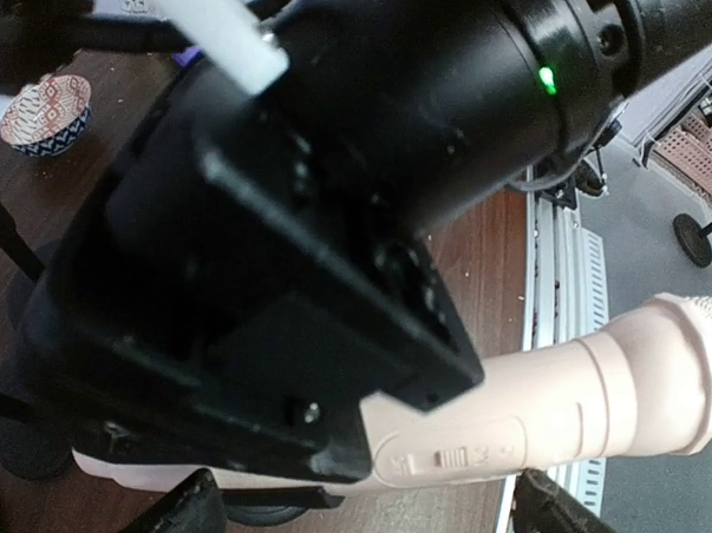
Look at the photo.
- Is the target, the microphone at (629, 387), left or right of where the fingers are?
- Right.
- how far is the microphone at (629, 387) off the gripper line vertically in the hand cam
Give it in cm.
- Up 2.4 cm.
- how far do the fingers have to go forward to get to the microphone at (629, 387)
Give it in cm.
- 1.0 cm.
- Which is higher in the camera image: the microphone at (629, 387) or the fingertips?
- The microphone at (629, 387).
